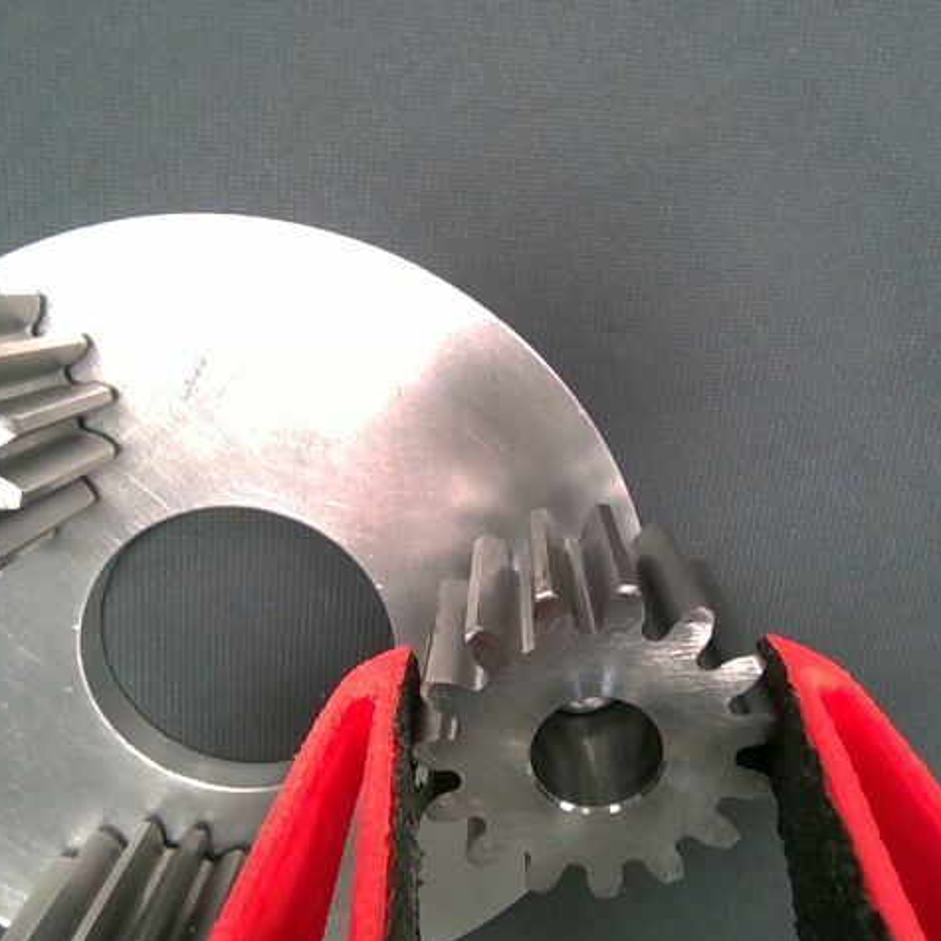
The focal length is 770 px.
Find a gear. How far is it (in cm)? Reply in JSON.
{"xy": [587, 718], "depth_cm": 9.4}
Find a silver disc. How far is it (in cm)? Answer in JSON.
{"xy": [306, 377], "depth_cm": 11.5}
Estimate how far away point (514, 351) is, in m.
0.116
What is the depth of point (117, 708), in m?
0.128
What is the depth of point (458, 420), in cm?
11.8
